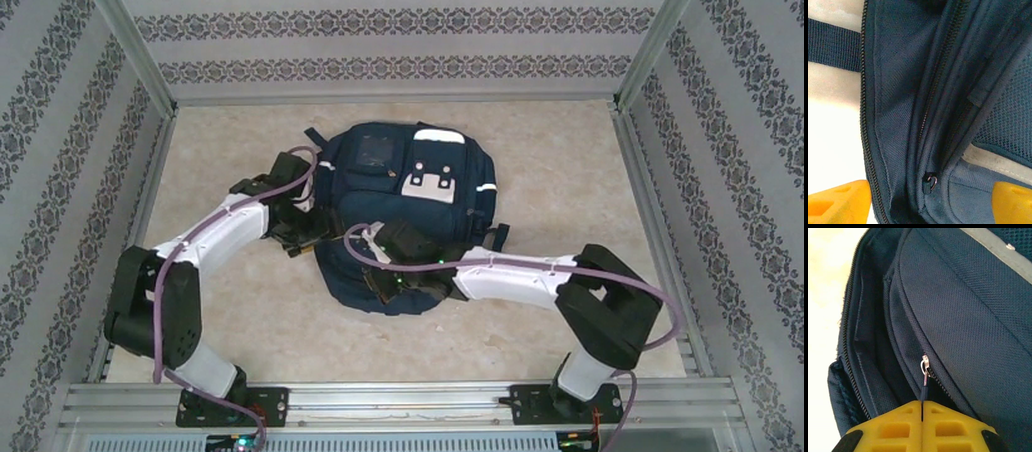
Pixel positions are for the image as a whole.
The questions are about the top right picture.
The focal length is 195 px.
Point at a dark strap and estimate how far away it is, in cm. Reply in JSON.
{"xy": [816, 42], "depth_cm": 11.7}
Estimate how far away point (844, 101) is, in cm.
13.4
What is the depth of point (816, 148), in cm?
13.7
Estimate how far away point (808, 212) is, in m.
0.071
